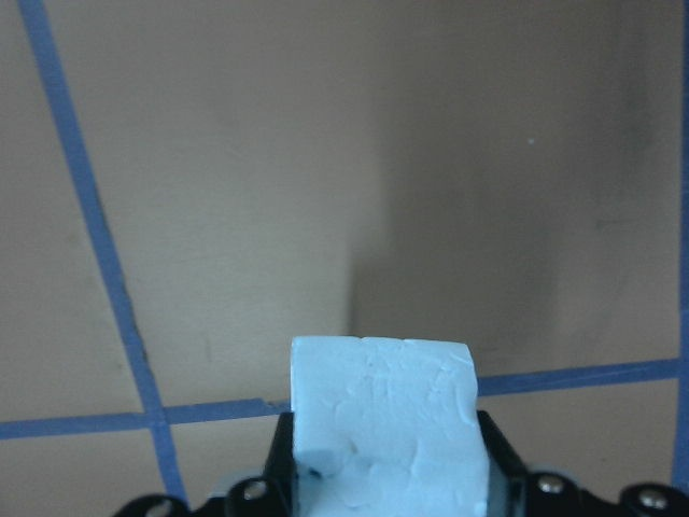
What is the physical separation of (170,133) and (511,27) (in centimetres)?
13.7

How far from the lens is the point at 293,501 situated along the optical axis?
123 millimetres

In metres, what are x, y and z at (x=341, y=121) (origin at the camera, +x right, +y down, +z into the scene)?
(-0.002, -0.054, 0.196)

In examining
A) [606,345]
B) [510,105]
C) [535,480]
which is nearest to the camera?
[535,480]

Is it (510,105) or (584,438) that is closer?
(510,105)

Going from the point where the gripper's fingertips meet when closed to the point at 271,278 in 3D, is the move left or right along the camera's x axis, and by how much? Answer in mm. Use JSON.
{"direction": "left", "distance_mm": 44}

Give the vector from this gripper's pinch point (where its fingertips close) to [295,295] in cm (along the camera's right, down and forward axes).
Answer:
(-3.4, -4.1, 5.9)

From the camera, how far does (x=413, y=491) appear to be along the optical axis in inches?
5.10

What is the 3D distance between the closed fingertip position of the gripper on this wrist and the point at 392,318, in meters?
0.07

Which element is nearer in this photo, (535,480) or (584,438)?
(535,480)

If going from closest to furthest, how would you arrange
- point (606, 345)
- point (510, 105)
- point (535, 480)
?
1. point (535, 480)
2. point (510, 105)
3. point (606, 345)

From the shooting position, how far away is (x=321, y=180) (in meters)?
0.20

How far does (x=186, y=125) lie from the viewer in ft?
0.66

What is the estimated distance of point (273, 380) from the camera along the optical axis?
232 mm

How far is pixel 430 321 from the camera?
218 millimetres

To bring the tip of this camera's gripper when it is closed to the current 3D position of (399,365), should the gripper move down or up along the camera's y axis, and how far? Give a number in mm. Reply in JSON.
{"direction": "up", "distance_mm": 23}

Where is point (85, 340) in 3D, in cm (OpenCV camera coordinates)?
(-12.2, 3.8, 23.3)

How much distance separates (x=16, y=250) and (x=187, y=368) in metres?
0.09

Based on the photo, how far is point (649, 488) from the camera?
0.339 feet

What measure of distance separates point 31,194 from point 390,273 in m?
0.16

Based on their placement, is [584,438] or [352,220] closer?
[352,220]

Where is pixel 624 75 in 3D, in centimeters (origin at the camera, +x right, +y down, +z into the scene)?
(10.2, -6.7, 18.3)

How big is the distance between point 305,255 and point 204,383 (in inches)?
3.18

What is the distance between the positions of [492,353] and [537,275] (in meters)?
0.04

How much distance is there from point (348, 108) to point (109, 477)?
0.22 metres

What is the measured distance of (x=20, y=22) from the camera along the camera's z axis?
19.3cm

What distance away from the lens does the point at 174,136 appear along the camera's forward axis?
0.663 ft
